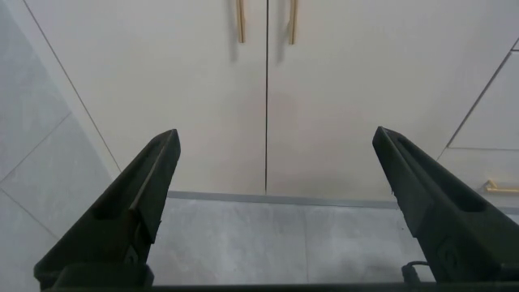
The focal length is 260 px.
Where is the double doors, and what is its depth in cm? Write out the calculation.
Pixel: (340, 96)
Endpoints: (82, 100), (475, 100)
Apparent size = 475 − 82 = 393 px
True size ≈ 78.7 cm
Depth = focal length × true size / apparent size = 260 × 78.7 / 393 = 52.1 cm
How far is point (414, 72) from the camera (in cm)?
45.9
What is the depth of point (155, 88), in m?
0.510
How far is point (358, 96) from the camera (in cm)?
49.8
